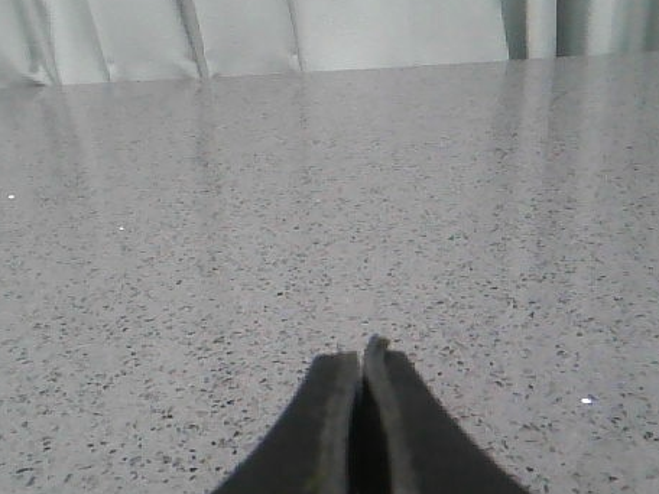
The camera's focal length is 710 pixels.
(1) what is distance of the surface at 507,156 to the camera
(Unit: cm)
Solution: About 42.8 cm
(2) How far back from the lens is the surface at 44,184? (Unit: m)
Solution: About 0.449 m
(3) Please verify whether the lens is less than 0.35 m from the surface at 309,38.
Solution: No
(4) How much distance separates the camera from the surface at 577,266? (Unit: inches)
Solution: About 11.9 in
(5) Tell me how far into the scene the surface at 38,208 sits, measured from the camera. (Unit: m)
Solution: About 0.412 m
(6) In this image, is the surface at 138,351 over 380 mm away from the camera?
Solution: No
